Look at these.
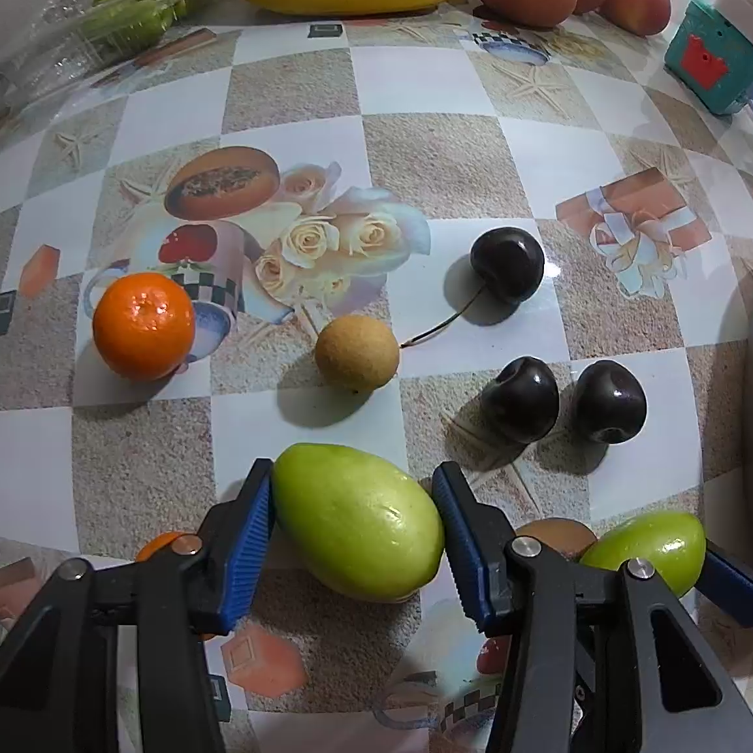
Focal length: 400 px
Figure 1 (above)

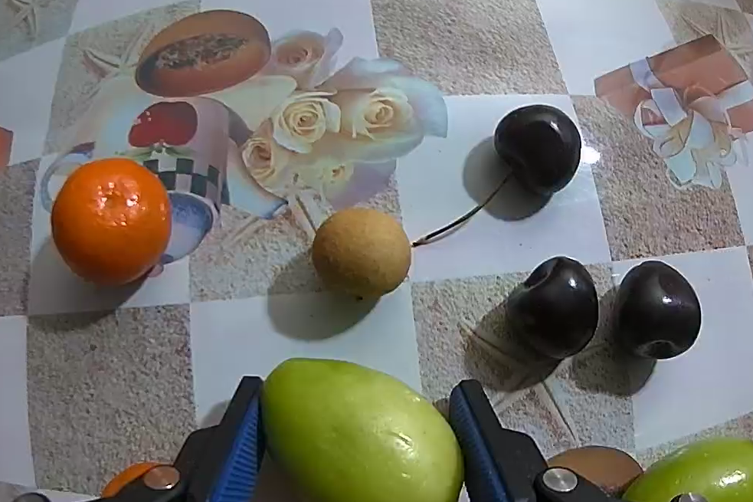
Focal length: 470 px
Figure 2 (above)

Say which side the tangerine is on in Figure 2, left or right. Left
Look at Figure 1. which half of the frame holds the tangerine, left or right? Left
